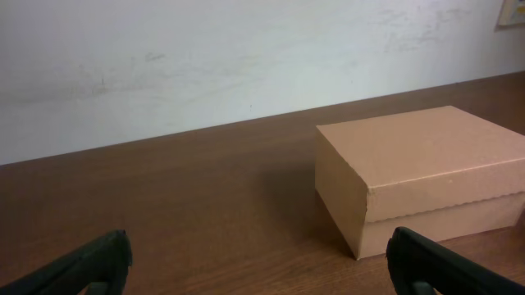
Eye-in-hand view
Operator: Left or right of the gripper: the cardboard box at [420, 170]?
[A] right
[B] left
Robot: [A] right
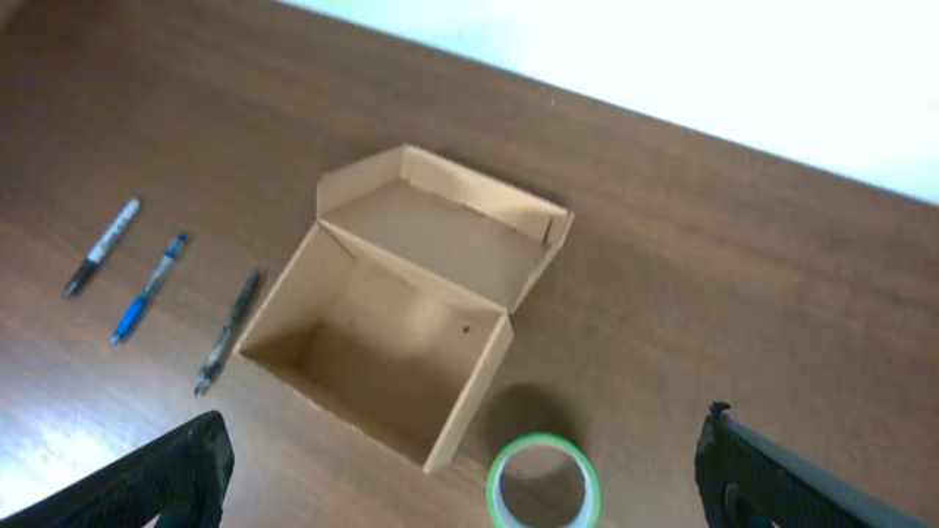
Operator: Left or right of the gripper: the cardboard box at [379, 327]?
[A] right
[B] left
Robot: [B] left
